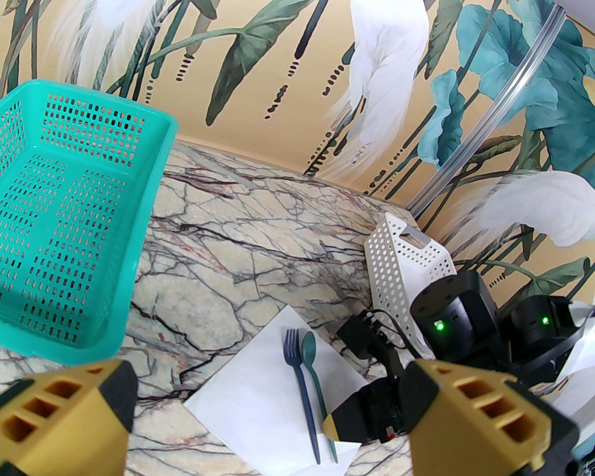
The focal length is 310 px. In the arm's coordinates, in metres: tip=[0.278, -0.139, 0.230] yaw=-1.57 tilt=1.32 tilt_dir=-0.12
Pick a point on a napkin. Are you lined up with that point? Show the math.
Napkin: at (248, 404)
Going straight down, the gripper lands at: (155, 435)
Gap right in the image ≈ 0.095 m
Gap up in the image ≈ 0.051 m
Image right, in the arm's axes = (cos(yaw), sin(yaw)) = (cos(-1.57), sin(-1.57)) = (0.001, -1.000)
Image up, in the arm's axes = (-sin(yaw), cos(yaw)) = (1.000, 0.001)
Move = gap right × image right + gap up × image up = 0.095 × (0.001, -1.000) + 0.051 × (1.000, 0.001) = (0.051, -0.095) m
New position = tip + move = (0.278, -0.139) + (0.051, -0.095) = (0.329, -0.234) m
Length of the move = √(0.051² + (-0.095)²) = 0.108 m
Lined up (within 0.02 m)? 0.108 ≥ 0.02, so no
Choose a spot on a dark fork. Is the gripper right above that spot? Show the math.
Dark fork: at (292, 354)
Going straight down, the gripper lands at: (155, 435)
Gap right in the image ≈ 0.150 m
Gap up in the image ≈ 0.120 m
Image right, in the arm's axes = (cos(yaw), sin(yaw)) = (cos(-1.57), sin(-1.57)) = (0.001, -1.000)
Image up, in the arm's axes = (-sin(yaw), cos(yaw)) = (1.000, 0.001)
Move = gap right × image right + gap up × image up = 0.150 × (0.001, -1.000) + 0.120 × (1.000, 0.001) = (0.120, -0.150) m
New position = tip + move = (0.278, -0.139) + (0.120, -0.150) = (0.398, -0.289) m
Length of the move = √(0.120² + (-0.150)²) = 0.192 m
Lined up (within 0.02 m)? 0.192 ≥ 0.02, so no
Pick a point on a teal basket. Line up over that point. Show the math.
Teal basket: at (83, 156)
Going straight down, the gripper lands at: (155, 435)
Gap right in the image ≈ -0.189 m
Gap up in the image ≈ 0.328 m
Image right, in the arm's axes = (cos(yaw), sin(yaw)) = (cos(-1.57), sin(-1.57)) = (0.001, -1.000)
Image up, in the arm's axes = (-sin(yaw), cos(yaw)) = (1.000, 0.001)
Move = gap right × image right + gap up × image up = -0.189 × (0.001, -1.000) + 0.328 × (1.000, 0.001) = (0.328, 0.189) m
New position = tip + move = (0.278, -0.139) + (0.328, 0.189) = (0.606, 0.050) m
Length of the move = √(0.328² + 0.189²) = 0.379 m
Lined up before moving (within 0.02 m)? 0.379 ≥ 0.02, so no
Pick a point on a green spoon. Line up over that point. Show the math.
Green spoon: at (308, 342)
Going straight down, the gripper lands at: (155, 435)
Gap right in the image ≈ 0.169 m
Gap up in the image ≈ 0.135 m
Image right, in the arm's axes = (cos(yaw), sin(yaw)) = (cos(-1.57), sin(-1.57)) = (0.001, -1.000)
Image up, in the arm's axes = (-sin(yaw), cos(yaw)) = (1.000, 0.001)
Move = gap right × image right + gap up × image up = 0.169 × (0.001, -1.000) + 0.135 × (1.000, 0.001) = (0.135, -0.169) m
New position = tip + move = (0.278, -0.139) + (0.135, -0.169) = (0.413, -0.308) m
Length of the move = √(0.135² + (-0.169)²) = 0.216 m
Lined up before moving (within 0.02 m)? 0.216 ≥ 0.02, so no
